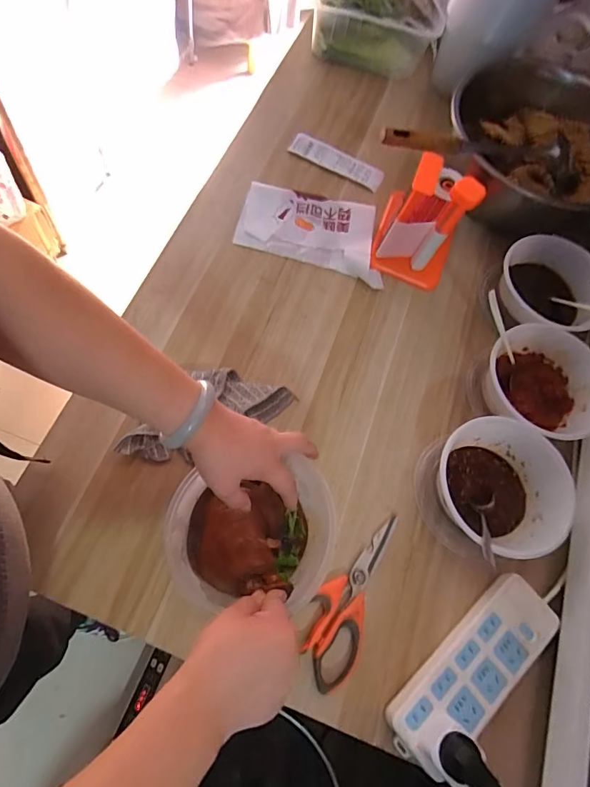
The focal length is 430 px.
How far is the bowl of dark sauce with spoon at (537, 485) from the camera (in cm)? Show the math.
Edges: (506, 417), (506, 558)
Physical size parallel to the image plane ≈ 18.0 cm
Size in pixels = 558 − 417 = 141 px
Distance = focal length × physical size ÷ size in pixels = 430 × 18.0 ÷ 141 = 54.9 cm
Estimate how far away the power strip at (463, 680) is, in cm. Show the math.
Edges: (564, 575), (437, 781)
Physical size parallel to the image plane ≈ 27.6 cm
Size in pixels = √((564 − 437)² + (781 − 575)²) = 242 px
Distance = focal length × physical size ÷ size in pixels = 430 × 27.6 ÷ 242 = 49.0 cm
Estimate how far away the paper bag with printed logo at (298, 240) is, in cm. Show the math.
Edges: (234, 231), (382, 280)
Physical size parallel to the image plane ≈ 25.6 cm
Size in pixels = √((382 − 234)² + (280 − 231)²) = 156 px
Distance = focal length × physical size ÷ size in pixels = 430 × 25.6 ÷ 156 = 70.6 cm
